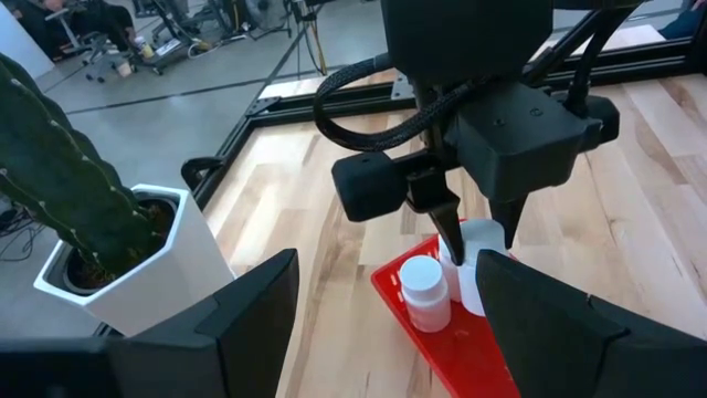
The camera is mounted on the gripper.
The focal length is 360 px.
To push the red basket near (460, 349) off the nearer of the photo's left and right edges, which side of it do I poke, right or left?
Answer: left
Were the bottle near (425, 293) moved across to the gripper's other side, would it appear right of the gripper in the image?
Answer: no
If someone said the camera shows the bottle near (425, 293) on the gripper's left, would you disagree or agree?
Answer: disagree
